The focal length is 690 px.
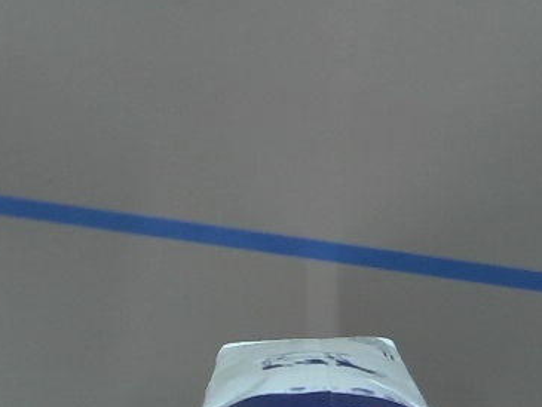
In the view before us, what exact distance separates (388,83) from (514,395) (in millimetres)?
166

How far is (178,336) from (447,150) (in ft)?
0.532

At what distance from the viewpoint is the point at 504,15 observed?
339mm

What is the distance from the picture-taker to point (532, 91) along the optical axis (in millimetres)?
338

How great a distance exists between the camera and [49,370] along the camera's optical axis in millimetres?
347

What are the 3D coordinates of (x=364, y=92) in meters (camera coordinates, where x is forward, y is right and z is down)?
(0.342, 0.046, -0.055)

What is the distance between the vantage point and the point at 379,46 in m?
0.342

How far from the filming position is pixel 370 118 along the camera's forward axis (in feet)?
1.121

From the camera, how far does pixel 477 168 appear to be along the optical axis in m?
0.339

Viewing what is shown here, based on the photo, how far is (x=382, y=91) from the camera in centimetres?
34.1

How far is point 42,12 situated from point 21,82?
36mm

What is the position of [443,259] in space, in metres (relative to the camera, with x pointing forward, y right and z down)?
(0.339, 0.085, 0.028)

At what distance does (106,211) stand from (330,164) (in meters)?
0.114

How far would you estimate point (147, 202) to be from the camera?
34.6 centimetres

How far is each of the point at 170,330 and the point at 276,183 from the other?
3.57 inches

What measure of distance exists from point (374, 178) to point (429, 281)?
0.189 ft

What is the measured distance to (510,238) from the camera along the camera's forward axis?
0.338 meters

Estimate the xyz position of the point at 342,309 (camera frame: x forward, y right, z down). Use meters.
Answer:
(0.342, 0.035, 0.053)
